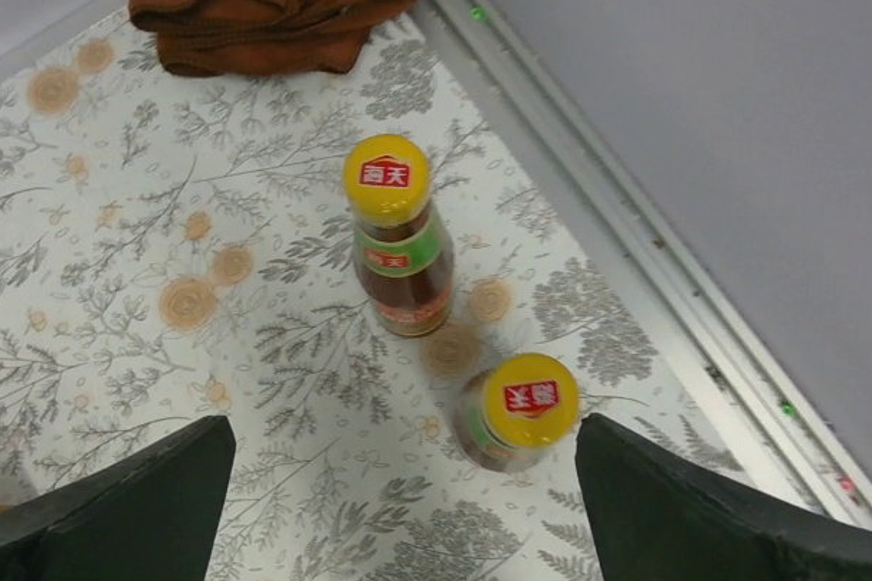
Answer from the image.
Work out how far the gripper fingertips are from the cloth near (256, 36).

0.383 metres

